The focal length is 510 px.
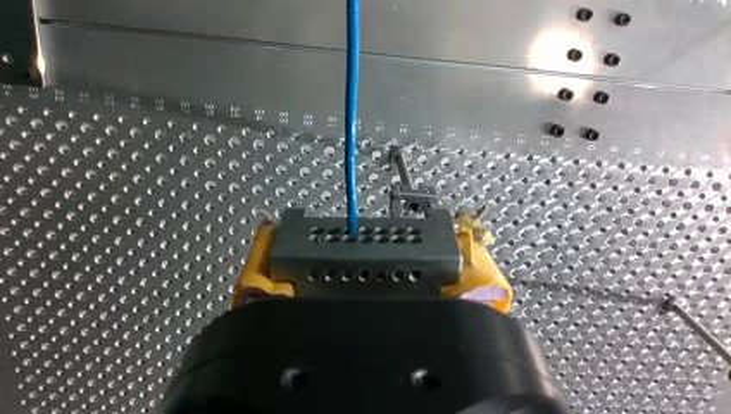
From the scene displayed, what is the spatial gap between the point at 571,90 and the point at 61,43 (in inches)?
15.97

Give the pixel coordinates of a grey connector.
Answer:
[362, 242]

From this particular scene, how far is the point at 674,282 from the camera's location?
1.609 ft

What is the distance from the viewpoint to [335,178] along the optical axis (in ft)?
1.466

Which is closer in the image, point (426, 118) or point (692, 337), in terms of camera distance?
point (426, 118)

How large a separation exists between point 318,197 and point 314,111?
2.98 inches

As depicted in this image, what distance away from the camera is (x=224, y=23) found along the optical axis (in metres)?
0.399

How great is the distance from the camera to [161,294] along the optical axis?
1.603 feet

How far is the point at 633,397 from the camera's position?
541 millimetres

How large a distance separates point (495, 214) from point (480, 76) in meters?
0.123

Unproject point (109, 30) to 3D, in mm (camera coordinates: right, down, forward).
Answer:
(-196, -141, 400)

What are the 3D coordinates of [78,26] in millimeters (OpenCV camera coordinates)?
(-220, -144, 399)

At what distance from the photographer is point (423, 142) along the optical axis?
0.436m

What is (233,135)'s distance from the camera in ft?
1.417

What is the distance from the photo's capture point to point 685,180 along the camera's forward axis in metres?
0.452

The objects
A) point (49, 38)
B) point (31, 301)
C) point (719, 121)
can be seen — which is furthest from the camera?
point (31, 301)

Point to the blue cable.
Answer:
(352,104)

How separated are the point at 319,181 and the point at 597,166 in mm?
240

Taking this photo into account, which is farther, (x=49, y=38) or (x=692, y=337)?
(x=692, y=337)
